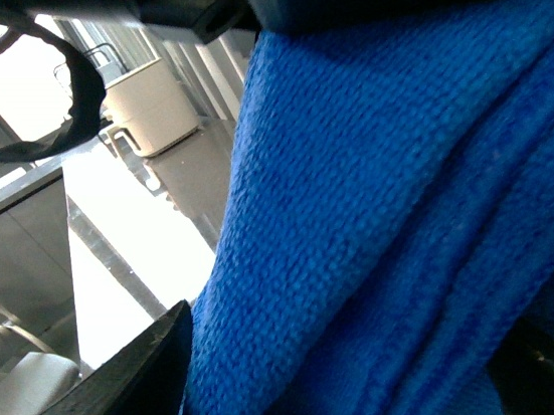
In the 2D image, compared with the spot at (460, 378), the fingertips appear higher.
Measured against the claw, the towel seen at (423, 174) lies right.
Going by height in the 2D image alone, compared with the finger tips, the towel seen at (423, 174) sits higher.
